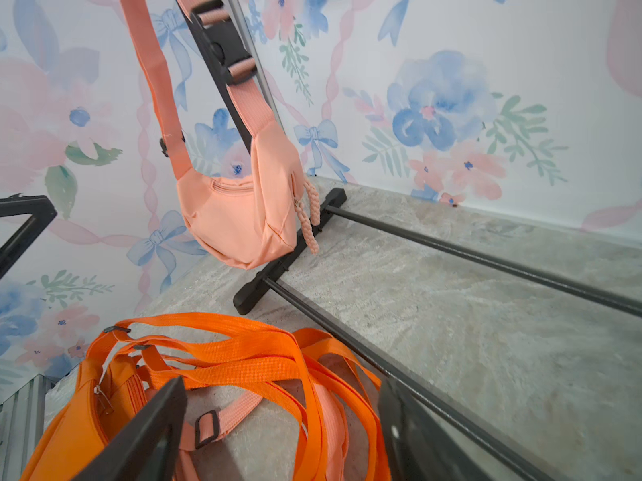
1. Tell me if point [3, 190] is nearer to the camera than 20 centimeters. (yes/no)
no
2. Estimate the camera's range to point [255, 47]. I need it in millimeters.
588 millimeters
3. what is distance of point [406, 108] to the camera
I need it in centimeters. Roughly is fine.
46 centimeters
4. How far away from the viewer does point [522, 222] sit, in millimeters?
426 millimeters
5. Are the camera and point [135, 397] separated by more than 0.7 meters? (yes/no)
no
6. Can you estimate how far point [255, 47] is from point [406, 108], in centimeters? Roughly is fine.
37 centimeters
